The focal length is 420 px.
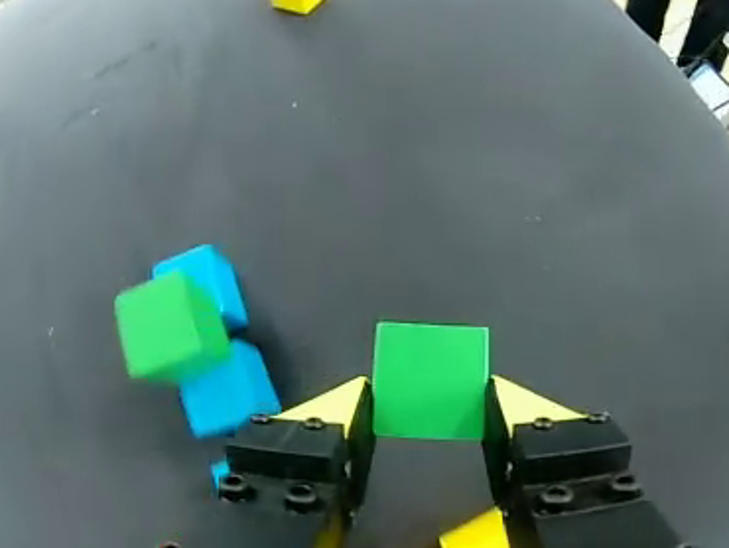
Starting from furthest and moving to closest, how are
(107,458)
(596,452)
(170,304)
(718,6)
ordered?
(718,6) > (107,458) > (170,304) > (596,452)

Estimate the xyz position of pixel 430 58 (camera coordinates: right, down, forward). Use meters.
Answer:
(0.038, -0.132, 0.227)

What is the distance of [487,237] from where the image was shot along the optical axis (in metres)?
0.191

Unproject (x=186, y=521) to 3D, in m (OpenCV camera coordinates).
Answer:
(-0.089, 0.120, 0.161)

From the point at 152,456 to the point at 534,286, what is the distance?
0.203m

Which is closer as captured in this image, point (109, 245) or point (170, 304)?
point (170, 304)

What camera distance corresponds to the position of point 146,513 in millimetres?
162

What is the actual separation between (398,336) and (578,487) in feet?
0.214

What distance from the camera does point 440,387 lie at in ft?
0.363

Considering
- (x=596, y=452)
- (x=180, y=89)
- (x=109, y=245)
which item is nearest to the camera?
(x=596, y=452)

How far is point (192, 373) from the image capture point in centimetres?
14.4

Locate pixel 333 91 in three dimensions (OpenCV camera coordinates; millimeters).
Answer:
(-20, -104, 223)

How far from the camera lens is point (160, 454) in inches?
6.74

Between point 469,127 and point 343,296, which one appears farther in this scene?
point 469,127

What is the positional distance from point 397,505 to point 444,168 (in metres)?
0.163

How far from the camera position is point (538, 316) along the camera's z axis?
17.8 centimetres

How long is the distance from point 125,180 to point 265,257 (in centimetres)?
11.0

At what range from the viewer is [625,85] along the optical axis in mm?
214

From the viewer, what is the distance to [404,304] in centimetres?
18.5

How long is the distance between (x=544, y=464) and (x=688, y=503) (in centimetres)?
16.6

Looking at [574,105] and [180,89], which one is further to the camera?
[180,89]

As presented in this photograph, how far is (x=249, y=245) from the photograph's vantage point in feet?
0.651

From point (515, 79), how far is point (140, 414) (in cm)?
27.9
